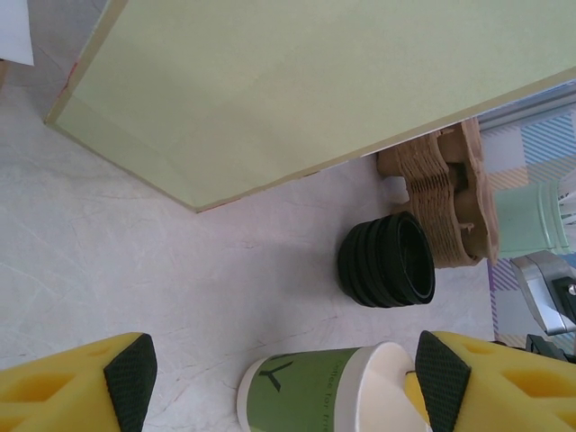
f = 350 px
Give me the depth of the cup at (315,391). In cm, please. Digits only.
20.5
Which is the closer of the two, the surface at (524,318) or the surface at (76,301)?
surface at (76,301)
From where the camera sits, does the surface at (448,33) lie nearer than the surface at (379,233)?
Yes.
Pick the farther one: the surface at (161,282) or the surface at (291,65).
surface at (161,282)
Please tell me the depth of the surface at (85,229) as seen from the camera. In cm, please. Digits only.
21.0
